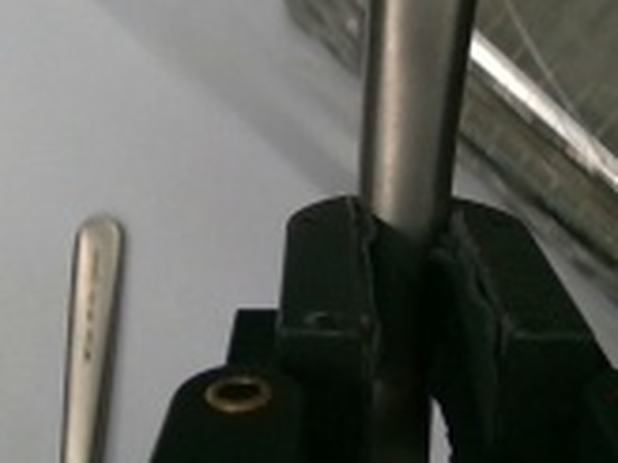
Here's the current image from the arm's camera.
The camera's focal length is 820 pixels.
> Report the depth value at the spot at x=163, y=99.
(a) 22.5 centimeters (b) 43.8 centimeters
(a)
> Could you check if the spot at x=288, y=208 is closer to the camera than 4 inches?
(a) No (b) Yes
(a)
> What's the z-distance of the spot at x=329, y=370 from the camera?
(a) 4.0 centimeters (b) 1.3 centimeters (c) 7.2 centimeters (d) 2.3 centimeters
(c)
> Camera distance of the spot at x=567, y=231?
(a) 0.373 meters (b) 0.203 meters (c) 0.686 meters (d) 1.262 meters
(b)
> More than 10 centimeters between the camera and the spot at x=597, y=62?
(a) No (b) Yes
(b)
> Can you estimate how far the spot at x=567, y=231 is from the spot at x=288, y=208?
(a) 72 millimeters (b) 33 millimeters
(a)
